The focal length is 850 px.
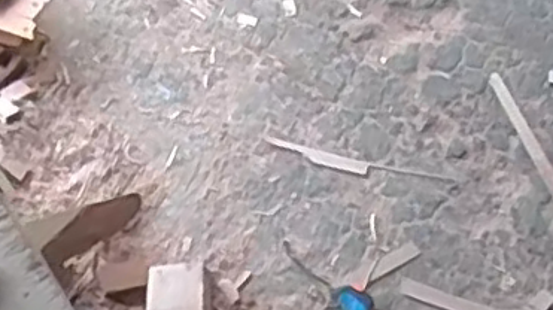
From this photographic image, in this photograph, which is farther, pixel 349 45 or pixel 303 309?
pixel 349 45

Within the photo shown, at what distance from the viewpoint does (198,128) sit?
1.575m

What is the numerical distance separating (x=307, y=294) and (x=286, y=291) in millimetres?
36

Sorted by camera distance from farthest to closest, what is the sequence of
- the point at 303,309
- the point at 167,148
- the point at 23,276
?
the point at 167,148, the point at 303,309, the point at 23,276

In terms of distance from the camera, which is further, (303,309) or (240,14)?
(240,14)

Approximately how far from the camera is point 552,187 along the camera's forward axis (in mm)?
1476

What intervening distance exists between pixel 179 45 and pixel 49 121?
28.9cm

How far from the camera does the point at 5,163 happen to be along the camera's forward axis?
4.953ft

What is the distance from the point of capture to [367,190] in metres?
1.499

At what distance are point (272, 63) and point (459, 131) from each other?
0.380 meters

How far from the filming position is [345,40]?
1652 mm

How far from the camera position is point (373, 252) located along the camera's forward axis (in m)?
1.433

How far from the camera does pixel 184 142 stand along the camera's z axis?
1.566 meters

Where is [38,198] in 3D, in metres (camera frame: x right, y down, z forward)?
(-0.409, 0.077, 1.483)

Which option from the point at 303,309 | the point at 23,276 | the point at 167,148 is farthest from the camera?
the point at 167,148

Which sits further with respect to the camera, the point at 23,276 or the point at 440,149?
the point at 440,149

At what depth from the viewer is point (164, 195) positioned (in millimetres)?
1514

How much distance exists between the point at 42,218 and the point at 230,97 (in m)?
0.409

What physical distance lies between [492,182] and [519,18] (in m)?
0.360

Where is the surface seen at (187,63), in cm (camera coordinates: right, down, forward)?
(-17.0, -17.5, 164.7)

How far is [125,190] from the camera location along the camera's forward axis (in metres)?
1.523

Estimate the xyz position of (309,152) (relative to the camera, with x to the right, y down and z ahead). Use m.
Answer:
(0.061, -0.003, 1.539)

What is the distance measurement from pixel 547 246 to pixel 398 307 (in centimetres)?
28.2
